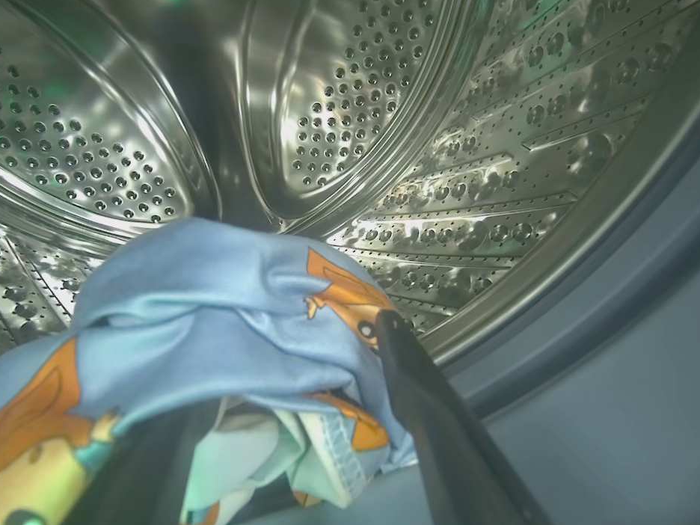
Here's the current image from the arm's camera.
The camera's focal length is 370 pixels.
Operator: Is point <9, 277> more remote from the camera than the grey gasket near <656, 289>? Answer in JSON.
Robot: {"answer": true}
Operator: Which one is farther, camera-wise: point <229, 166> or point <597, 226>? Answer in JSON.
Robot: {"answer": "point <229, 166>"}
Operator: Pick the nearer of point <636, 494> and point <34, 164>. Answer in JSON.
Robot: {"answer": "point <636, 494>"}
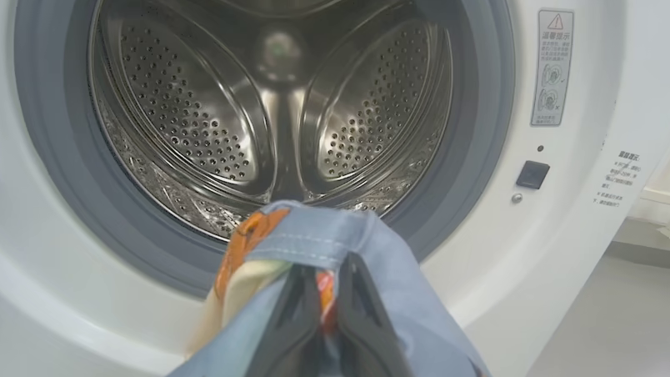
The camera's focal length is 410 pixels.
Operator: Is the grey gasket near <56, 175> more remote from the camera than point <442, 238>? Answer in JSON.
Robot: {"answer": false}
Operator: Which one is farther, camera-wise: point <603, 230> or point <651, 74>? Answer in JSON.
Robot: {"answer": "point <603, 230>"}
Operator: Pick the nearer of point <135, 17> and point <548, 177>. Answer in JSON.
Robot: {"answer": "point <548, 177>"}
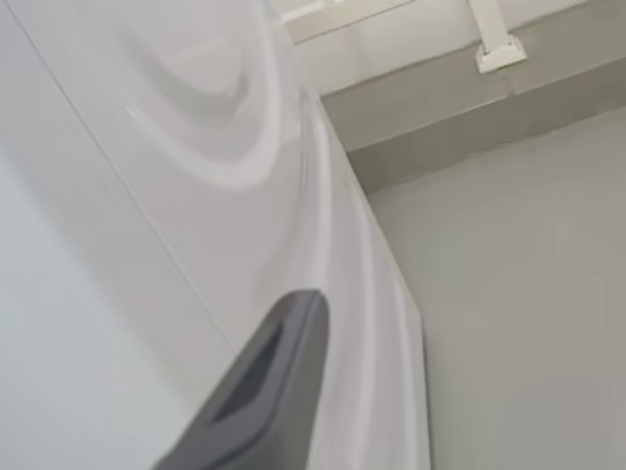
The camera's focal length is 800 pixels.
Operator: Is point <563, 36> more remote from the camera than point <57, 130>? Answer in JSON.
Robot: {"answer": true}
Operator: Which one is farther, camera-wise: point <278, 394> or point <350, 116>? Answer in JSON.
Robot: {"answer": "point <350, 116>"}
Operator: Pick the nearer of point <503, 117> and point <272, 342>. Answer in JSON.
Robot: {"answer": "point <272, 342>"}
